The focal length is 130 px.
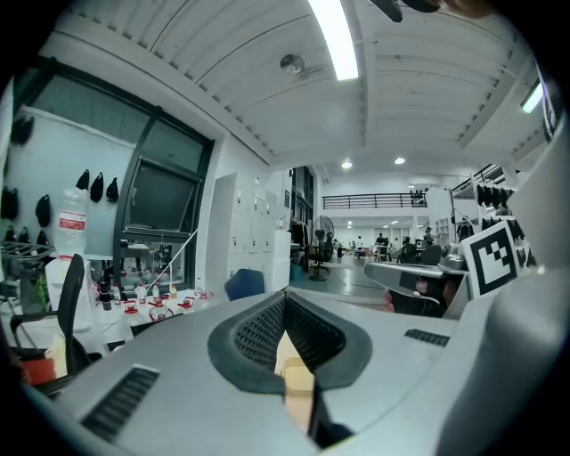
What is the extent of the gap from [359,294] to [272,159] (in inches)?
153.89

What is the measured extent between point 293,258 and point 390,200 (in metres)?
5.16

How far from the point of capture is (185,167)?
1.95 meters

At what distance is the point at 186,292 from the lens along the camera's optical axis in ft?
5.37

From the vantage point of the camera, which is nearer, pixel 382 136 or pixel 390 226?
pixel 382 136

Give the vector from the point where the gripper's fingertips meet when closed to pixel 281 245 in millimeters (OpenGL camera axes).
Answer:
(-95, -317, -2603)

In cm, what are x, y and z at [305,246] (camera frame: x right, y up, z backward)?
(73.3, -70.7, -491.4)

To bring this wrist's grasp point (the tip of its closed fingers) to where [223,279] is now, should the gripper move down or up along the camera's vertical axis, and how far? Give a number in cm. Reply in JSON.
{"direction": "down", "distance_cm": 58.9}

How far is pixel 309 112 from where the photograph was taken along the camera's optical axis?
76.73 inches

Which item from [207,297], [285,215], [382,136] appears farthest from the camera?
[285,215]

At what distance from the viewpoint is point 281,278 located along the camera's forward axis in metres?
2.74

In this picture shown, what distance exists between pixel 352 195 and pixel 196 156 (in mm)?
6145

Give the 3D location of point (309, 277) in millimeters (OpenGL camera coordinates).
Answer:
(660, -1425, -3643)

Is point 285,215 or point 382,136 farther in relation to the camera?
point 285,215

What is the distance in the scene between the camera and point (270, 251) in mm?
2354

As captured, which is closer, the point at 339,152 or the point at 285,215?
the point at 339,152

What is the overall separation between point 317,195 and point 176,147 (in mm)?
5558

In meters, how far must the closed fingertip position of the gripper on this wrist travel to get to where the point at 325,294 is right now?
2.92

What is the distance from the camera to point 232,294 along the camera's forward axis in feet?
4.56

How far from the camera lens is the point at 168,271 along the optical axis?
1790 mm

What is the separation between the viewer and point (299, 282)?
3261 mm

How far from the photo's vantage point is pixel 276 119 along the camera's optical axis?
85.20 inches

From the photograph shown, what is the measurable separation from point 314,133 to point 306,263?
3.98 m

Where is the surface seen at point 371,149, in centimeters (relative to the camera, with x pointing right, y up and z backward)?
(184.5, 168.6, -237.4)

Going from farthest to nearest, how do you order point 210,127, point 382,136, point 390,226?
point 390,226, point 382,136, point 210,127

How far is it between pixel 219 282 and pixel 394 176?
7645mm

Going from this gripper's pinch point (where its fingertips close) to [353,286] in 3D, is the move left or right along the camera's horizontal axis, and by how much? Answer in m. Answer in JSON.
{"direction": "right", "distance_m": 1.628}
